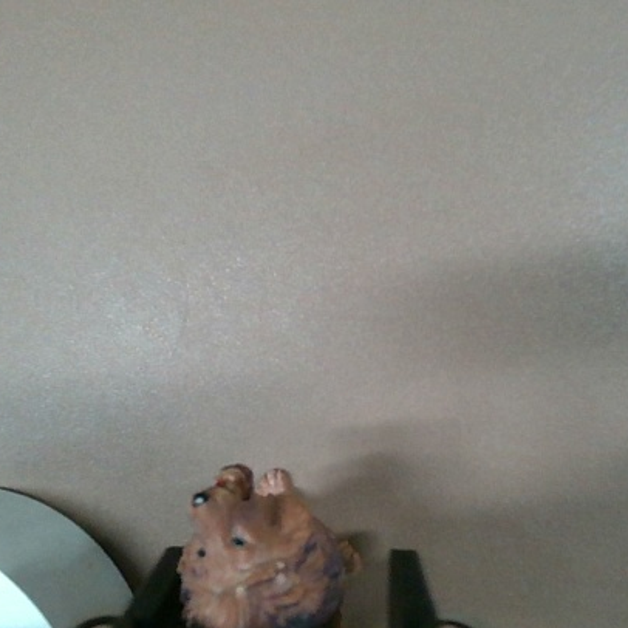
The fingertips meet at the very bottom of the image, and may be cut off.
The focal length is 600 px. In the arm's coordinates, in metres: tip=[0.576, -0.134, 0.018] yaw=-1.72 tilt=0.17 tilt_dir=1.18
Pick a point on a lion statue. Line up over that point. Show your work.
Lion statue: at (263, 588)
Where the gripper would land: (290, 604)
Offset right in the picture ~ 0.007 m (as if seen from straight overhead; perspective puts the point's pixel left of the landing spot)
Offset up in the picture ~ 0.025 m
Picture right, in the arm's axes = (cos(yaw), sin(yaw)) = (cos(-1.72), sin(-1.72)) = (-0.149, -0.989)
Picture up, in the arm's axes = (-sin(yaw), cos(yaw)) = (0.989, -0.149)
Move = offset right * picture right + offset up * picture up = 0.007 * (-0.149, -0.989) + 0.025 * (0.989, -0.149) = (0.024, -0.011) m
Target = tip + move = (0.576, -0.134) + (0.024, -0.011) = (0.600, -0.145) m
Length of the move = sqrt(0.024**2 + (-0.011)**2) = 0.026 m
Lined up before moving (within 0.02 m)? 0.026 >= 0.02, so no
